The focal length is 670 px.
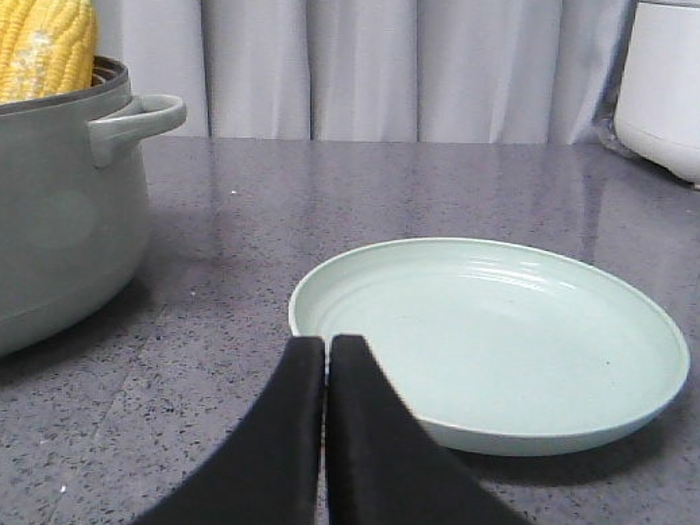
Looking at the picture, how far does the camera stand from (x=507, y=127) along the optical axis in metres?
0.800

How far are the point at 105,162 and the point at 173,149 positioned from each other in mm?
422

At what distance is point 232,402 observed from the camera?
0.330 metres

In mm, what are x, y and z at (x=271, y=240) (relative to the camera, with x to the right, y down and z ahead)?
(-60, -16, 515)

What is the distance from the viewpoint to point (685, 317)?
1.384 feet

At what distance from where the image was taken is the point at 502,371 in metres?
0.350

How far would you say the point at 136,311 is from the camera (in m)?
0.409

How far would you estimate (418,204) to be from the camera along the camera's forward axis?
23.67 inches

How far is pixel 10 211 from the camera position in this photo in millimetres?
305

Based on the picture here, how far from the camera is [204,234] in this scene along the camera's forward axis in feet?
1.725

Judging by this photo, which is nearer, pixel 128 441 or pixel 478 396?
pixel 128 441

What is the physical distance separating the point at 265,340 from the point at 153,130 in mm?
131

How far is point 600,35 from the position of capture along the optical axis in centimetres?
75.7

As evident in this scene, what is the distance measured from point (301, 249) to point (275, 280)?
5.5 cm

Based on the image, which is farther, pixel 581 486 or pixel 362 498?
pixel 581 486

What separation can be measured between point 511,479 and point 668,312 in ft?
0.660

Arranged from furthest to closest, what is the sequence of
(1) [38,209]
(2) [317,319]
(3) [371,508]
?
1. (2) [317,319]
2. (1) [38,209]
3. (3) [371,508]

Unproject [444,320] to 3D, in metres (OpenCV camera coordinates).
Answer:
(0.054, 0.034, 0.395)

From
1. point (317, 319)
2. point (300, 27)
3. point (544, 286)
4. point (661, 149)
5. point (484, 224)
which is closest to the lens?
point (317, 319)

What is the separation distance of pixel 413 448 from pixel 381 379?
18 mm

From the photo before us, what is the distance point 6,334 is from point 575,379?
0.279m

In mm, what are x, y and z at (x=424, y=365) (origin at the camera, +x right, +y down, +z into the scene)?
(38, 53, 354)
